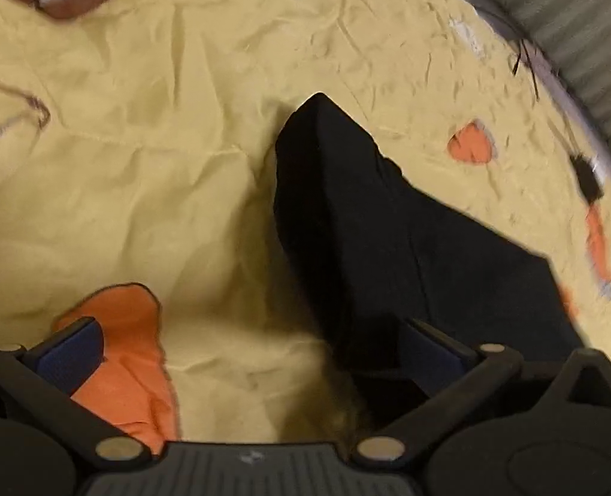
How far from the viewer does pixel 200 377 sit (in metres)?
0.17

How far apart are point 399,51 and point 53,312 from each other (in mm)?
377

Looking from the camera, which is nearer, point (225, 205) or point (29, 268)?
point (29, 268)

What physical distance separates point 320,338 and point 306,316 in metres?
0.01

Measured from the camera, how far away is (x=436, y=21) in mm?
494

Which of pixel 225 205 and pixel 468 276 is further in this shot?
pixel 468 276

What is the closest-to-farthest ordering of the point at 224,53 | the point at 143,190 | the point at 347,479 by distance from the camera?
the point at 347,479
the point at 143,190
the point at 224,53

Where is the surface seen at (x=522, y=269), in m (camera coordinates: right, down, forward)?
(0.177, 0.020, 0.331)

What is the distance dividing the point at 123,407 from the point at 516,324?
281mm

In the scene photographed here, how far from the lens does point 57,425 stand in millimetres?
63

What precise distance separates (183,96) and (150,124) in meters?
0.03

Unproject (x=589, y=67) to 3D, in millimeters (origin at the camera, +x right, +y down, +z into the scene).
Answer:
(804, -468, 974)

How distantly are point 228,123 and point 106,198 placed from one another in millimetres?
86

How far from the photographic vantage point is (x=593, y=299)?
496 mm

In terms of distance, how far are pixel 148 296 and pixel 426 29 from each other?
449 mm

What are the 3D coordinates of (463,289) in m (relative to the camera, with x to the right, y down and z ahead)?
(0.106, 0.029, 0.284)

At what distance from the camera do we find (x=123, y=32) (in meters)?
0.21

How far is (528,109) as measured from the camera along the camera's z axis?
1.886 ft

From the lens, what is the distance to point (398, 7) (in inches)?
17.40

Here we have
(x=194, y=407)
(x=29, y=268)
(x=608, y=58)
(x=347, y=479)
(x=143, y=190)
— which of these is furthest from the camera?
(x=608, y=58)

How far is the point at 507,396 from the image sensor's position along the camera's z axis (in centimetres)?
8.7

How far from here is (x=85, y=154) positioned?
177 millimetres

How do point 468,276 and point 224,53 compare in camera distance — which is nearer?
point 224,53
